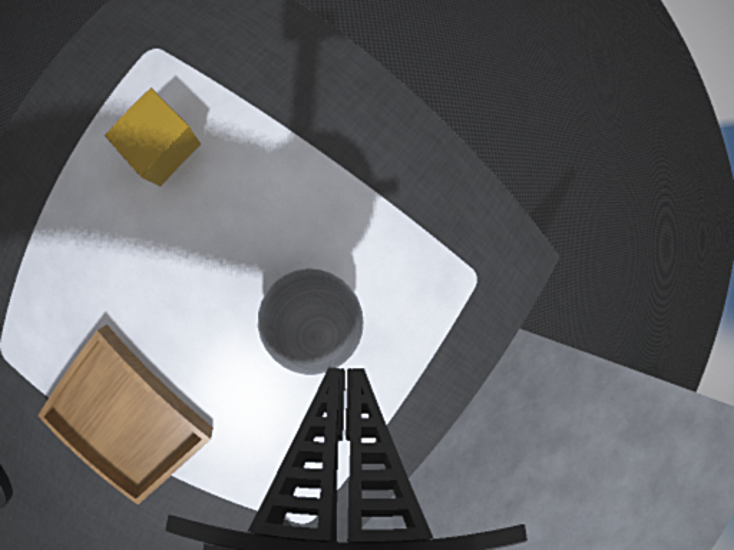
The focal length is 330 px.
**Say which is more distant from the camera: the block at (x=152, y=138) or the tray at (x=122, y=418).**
The tray is further.

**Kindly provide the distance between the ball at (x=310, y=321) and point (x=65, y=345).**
It comes to 21.0 cm.

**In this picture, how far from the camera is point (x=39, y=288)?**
The camera is 16.7 cm from point (x=39, y=288).

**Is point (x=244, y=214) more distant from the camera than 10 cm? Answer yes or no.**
Yes

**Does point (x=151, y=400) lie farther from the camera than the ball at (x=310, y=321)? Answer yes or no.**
Yes

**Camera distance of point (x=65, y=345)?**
Roughly 17.8 cm.

